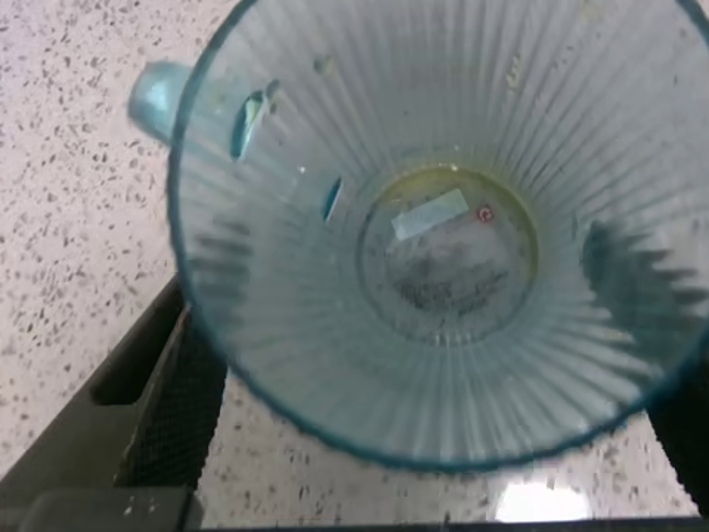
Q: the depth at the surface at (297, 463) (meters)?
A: 0.175
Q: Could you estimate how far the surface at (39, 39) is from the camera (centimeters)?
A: 21.7
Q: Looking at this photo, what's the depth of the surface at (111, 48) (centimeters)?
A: 21.0
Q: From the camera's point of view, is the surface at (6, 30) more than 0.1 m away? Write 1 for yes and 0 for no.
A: 1
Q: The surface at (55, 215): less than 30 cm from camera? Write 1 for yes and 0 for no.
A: 1
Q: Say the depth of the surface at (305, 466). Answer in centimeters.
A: 17.4
